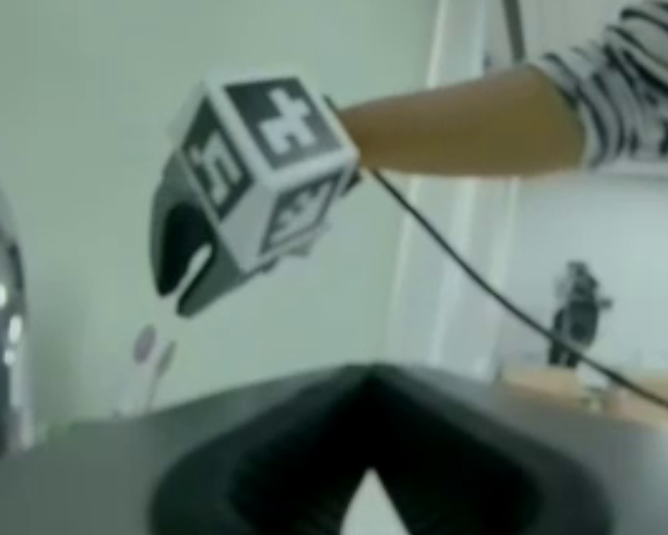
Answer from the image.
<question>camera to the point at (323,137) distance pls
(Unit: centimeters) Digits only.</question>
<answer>19.0</answer>
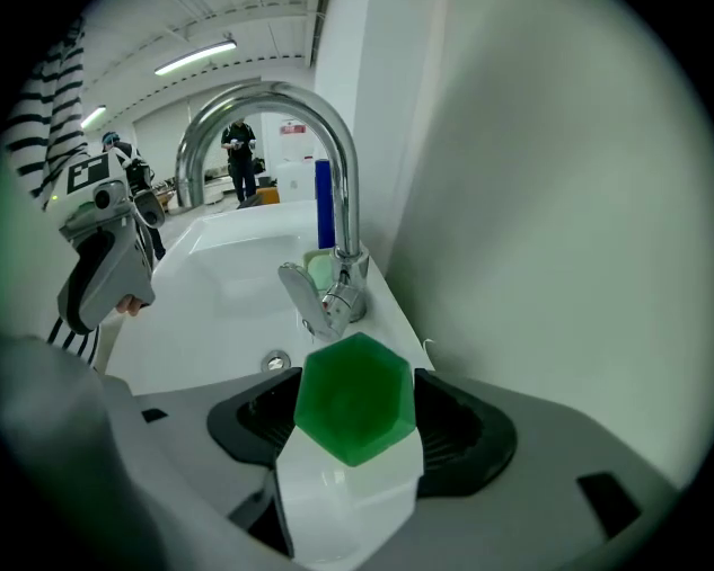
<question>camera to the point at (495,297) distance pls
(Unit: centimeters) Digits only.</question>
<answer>20.5</answer>
